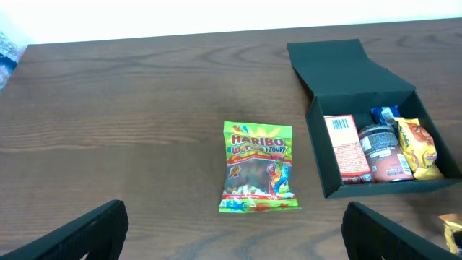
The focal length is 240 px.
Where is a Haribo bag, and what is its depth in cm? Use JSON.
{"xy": [257, 191], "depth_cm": 41.3}
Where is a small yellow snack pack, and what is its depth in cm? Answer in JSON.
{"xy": [416, 140], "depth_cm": 40.0}
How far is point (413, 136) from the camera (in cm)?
40.3
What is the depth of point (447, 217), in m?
0.35
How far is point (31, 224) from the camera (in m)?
0.43
